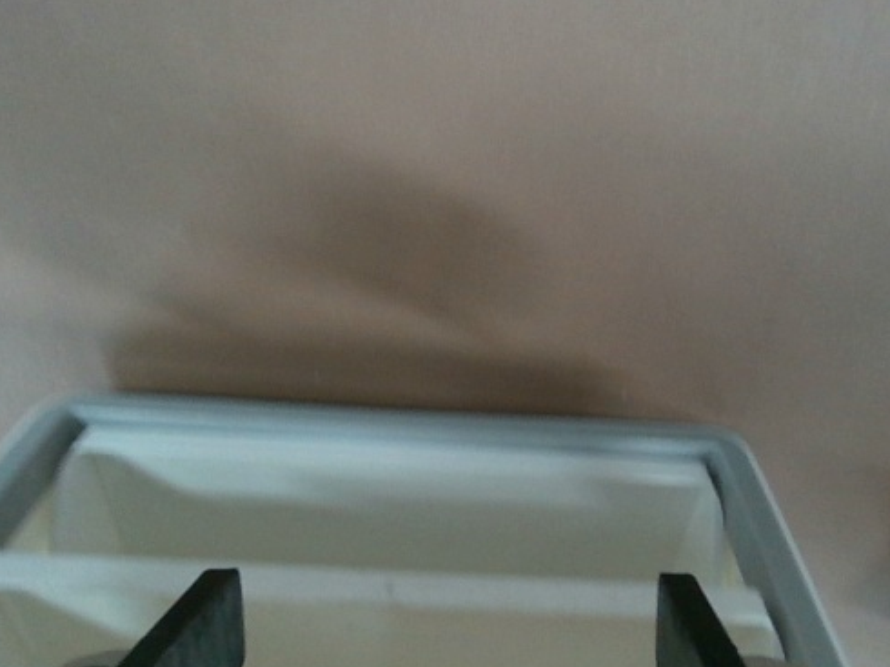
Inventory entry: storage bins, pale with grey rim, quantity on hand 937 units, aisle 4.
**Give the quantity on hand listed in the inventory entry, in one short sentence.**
The quantity on hand is 937 units.

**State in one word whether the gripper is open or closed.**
Open

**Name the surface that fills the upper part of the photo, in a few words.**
A plain, brownish-beige surface

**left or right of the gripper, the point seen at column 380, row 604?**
I'm going with left.

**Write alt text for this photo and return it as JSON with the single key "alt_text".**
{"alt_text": "Slightly blurry view of a pale container with a grey rim and a divider, against a plain brownish surface, with two dark gripper fingertips at the bottom edge."}

